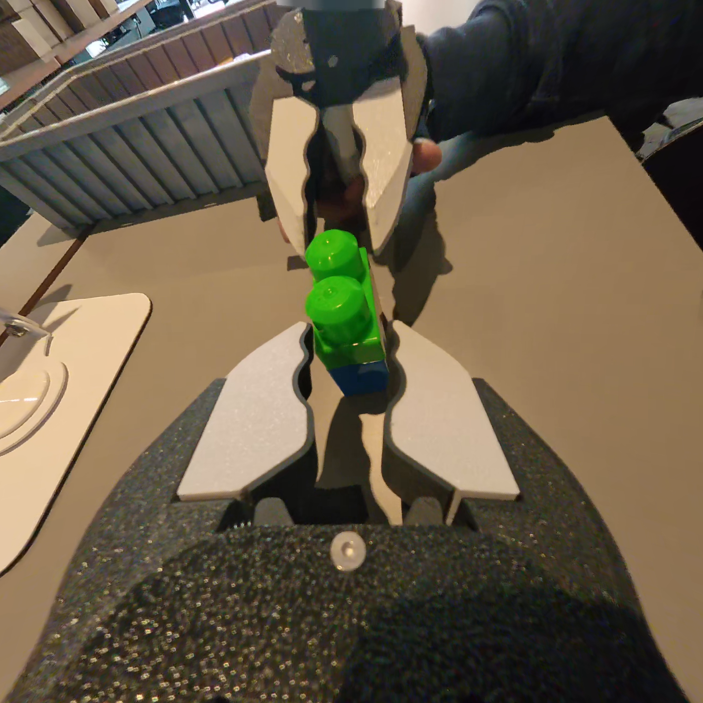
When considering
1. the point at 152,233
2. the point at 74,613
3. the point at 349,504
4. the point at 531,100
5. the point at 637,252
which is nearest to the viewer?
the point at 74,613

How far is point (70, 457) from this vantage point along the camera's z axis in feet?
0.678

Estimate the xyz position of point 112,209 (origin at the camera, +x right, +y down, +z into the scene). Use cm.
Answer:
(-30.8, -18.3, 38.0)

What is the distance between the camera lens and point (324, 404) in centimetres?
18.6

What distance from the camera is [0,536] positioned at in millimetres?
188

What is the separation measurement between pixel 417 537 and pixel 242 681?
3.0cm

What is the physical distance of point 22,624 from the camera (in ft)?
0.529

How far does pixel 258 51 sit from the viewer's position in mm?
423

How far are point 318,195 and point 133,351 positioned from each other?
20.2 cm

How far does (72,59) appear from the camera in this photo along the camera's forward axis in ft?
5.280

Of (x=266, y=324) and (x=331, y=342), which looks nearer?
(x=331, y=342)

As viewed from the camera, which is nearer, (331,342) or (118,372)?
(331,342)

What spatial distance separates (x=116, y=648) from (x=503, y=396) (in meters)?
0.169

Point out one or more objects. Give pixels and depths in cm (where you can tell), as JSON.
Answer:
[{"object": "green two-stud block", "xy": [342, 304], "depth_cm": 11.9}, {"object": "grey ribbed bin", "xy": [133, 152], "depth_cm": 31.6}, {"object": "blue block", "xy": [363, 378], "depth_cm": 16.1}, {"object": "clear round stand", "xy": [57, 380]}]

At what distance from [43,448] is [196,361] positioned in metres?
0.124

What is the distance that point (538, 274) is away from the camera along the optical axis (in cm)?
19.6

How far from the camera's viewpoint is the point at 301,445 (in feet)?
0.233

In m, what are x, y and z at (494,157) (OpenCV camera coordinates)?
(0.130, -0.176, 0.267)
